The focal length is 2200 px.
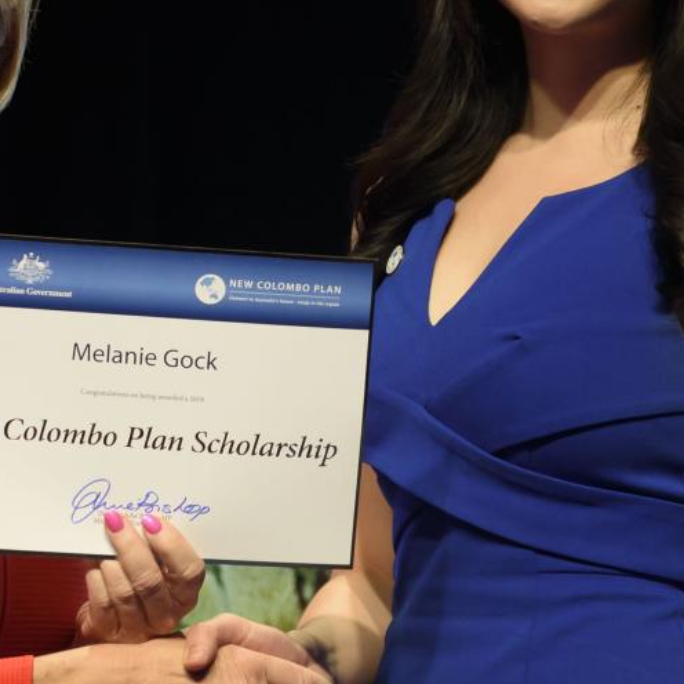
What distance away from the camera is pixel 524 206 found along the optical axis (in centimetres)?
171

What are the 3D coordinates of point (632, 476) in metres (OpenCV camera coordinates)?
(0.20, 0.09, 1.54)

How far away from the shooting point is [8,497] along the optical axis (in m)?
1.55

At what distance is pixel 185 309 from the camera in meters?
1.55

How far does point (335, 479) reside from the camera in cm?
158

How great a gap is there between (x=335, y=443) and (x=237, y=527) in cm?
9

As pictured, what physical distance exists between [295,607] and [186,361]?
1758 millimetres

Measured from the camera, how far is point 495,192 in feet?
5.75

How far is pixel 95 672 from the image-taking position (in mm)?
1585

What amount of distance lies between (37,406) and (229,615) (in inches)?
10.2

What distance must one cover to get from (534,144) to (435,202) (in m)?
0.09

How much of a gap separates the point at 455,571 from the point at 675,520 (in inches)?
6.5

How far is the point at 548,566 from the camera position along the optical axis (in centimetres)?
155

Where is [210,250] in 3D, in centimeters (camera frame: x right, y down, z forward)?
(-9, -6, 153)

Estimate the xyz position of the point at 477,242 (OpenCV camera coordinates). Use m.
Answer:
(0.11, -0.08, 1.71)

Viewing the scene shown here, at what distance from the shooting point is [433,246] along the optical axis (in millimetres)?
1733

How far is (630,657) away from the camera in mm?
1513

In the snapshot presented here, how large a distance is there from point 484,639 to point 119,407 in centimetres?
31
